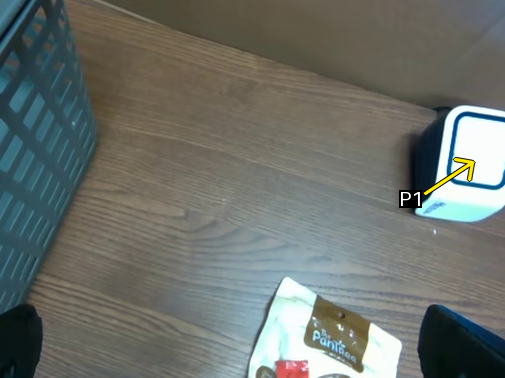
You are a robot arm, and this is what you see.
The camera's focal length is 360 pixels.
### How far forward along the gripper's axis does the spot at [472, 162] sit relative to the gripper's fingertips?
12.3 in

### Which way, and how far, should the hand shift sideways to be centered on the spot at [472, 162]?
Right by 11.2 in

